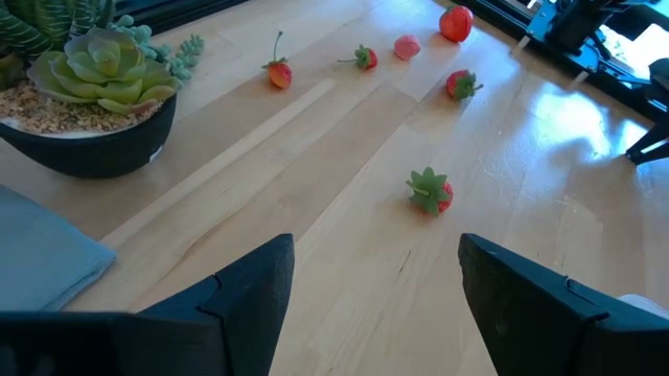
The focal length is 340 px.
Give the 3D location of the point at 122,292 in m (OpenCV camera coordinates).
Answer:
(-0.131, 0.062, 0.204)

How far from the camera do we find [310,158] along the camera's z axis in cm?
31.0

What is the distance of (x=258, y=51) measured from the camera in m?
0.377

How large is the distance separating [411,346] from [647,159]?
467 millimetres

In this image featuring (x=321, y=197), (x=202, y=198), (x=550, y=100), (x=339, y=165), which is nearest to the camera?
(x=202, y=198)

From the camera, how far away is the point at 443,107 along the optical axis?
0.421 metres

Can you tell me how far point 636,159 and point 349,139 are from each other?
1.421 feet

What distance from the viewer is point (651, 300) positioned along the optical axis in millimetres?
334

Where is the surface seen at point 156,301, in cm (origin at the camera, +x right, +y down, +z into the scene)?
(-11.2, 6.7, 20.7)

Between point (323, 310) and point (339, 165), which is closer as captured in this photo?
point (323, 310)

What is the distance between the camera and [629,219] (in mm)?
398

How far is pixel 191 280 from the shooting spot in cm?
22.0

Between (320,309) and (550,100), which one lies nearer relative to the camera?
(320,309)

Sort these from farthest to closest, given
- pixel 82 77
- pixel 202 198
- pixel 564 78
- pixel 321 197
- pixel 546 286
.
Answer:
1. pixel 564 78
2. pixel 321 197
3. pixel 202 198
4. pixel 82 77
5. pixel 546 286

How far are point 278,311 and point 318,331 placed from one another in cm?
14.5

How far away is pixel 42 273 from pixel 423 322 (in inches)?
9.54

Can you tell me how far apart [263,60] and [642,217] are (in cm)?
48.7

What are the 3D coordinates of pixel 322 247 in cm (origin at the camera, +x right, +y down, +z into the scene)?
(-1.2, 4.2, 26.2)

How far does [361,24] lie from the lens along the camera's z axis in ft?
1.571

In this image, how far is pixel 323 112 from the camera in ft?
1.151

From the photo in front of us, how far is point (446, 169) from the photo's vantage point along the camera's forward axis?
0.355 metres

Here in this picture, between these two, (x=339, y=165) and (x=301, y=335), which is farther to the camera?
(x=339, y=165)

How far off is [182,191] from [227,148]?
0.182ft
